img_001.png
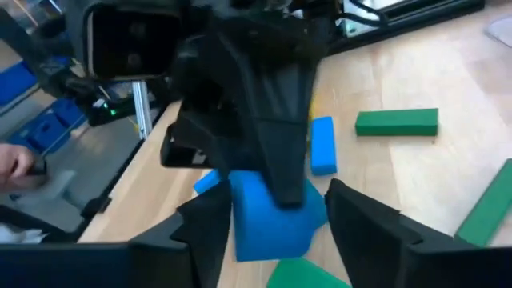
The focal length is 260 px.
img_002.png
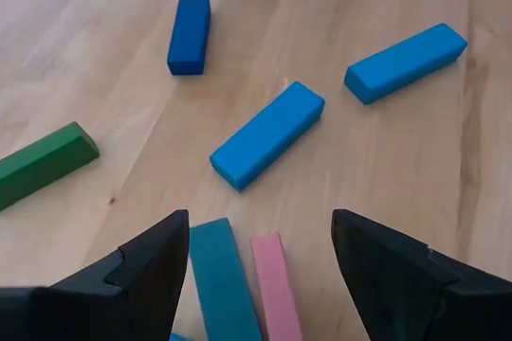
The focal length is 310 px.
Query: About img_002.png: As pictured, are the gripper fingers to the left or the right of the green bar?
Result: Right.
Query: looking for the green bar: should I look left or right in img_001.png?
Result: Right.
